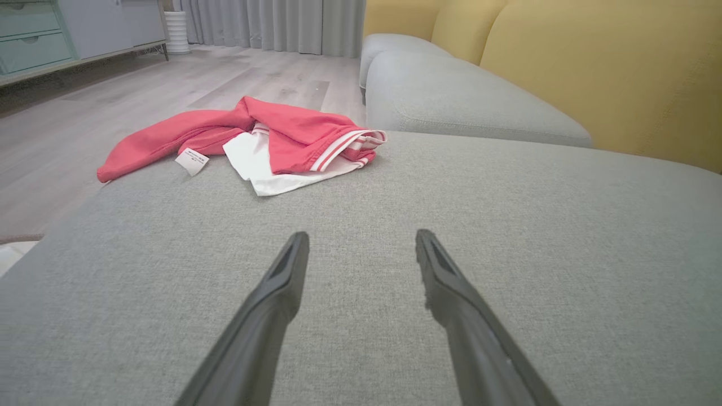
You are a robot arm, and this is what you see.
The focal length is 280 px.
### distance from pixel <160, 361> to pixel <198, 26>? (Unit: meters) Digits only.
4.30

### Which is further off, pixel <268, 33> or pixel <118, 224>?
pixel <268, 33>

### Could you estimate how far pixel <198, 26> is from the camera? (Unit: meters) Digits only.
3.24

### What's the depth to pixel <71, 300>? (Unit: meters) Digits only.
0.18

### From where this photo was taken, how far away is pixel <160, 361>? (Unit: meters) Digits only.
0.16

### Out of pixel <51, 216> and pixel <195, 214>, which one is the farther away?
pixel <51, 216>

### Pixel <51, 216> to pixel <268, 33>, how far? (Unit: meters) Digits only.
3.40

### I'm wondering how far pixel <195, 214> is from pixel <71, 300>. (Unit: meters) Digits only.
0.11

